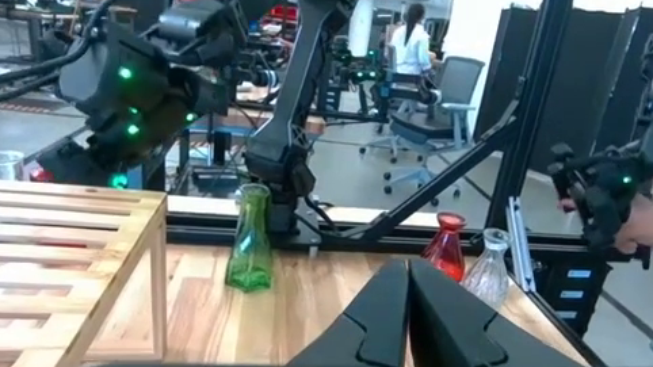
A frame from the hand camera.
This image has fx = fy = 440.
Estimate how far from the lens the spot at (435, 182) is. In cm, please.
68.1cm.
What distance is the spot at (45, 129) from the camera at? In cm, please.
391.9cm.
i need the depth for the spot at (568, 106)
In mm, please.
3587mm.
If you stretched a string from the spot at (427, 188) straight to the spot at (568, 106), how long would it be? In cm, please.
354.3cm.
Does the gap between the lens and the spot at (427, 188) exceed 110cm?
Nope.
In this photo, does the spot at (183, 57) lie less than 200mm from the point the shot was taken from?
Nope.
